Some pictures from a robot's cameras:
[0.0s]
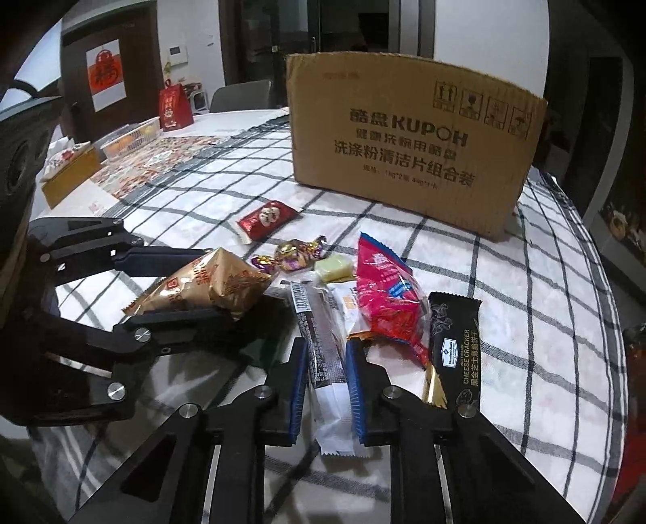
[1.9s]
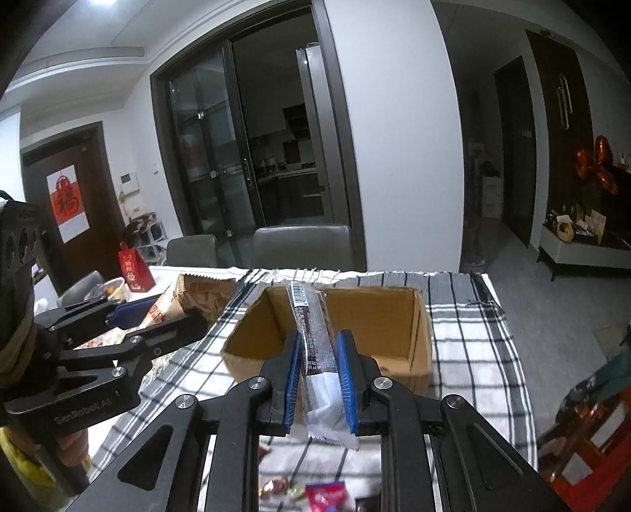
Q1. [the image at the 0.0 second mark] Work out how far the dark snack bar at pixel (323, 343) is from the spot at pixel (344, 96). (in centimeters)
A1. 20.0 cm

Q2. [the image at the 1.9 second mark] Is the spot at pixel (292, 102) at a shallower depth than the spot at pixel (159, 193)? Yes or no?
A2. no

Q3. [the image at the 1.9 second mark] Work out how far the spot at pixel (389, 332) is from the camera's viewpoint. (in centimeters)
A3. 36.3 cm

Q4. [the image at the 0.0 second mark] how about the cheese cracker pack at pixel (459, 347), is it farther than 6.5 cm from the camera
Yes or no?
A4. yes

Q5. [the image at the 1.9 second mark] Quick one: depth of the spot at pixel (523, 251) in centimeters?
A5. 189.5 cm

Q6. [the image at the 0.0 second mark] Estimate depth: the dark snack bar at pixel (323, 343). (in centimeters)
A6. 12.2 cm

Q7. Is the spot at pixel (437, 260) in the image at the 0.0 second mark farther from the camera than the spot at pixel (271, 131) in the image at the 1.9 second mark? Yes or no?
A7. no

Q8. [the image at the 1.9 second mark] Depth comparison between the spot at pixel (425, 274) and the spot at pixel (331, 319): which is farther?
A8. the spot at pixel (425, 274)

